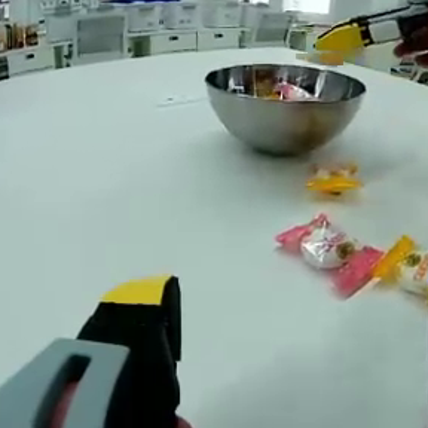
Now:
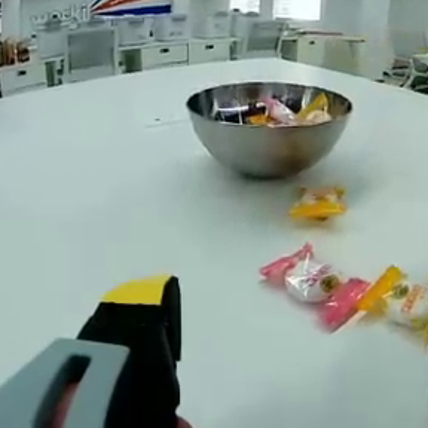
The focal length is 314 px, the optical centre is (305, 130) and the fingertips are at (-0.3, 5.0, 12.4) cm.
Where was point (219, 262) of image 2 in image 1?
[234, 233]
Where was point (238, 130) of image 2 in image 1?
[256, 103]
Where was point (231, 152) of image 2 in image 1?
[247, 126]
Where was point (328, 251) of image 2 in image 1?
[343, 221]
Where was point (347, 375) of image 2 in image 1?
[360, 340]
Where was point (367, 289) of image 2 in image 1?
[381, 257]
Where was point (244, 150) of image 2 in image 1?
[261, 124]
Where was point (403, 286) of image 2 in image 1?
[415, 255]
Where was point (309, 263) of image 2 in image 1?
[325, 231]
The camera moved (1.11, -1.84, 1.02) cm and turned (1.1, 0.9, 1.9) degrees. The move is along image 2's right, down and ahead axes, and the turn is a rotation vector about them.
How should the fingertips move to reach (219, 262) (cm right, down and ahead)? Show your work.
In image 1: (234, 233)
Lens distortion: too large to triangulate
Depth by eye ~ 23.7 cm
Right of the camera ~ -7.2 cm
Down from the camera ~ 10.9 cm
Offset = (right, down, depth) - fingertips = (-7.2, 10.9, 23.7) - (-0.3, 5.0, 12.4) = (-6.9, 5.9, 11.3) cm
Between the fingers? no
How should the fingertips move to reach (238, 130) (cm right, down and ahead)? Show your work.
In image 1: (256, 103)
Lens distortion: small
Without the rotation = (256, 103) rotated by (-1.1, -0.9, -1.9) degrees = (250, 111)
Disparity in y = 111 - 130 = -19 px
Pixels from centre = 111 - 130 = -19 px
Depth = (focal length * move down - pixels from centre * move ahead) / disparity = (314 * (-1.84) - (-19) * 1.02) / (-19) = (-577.76 - (-19.38)) / (-19) = -558.38 / (-19) = 29.4 cm
Right of the camera ~ -6.4 cm
Down from the camera ~ -0.1 cm
Offset = (right, down, depth) - fingertips = (-6.4, -0.1, 29.4) - (-0.3, 5.0, 12.4) = (-6.1, -5.1, 17.0) cm
Between the fingers? no
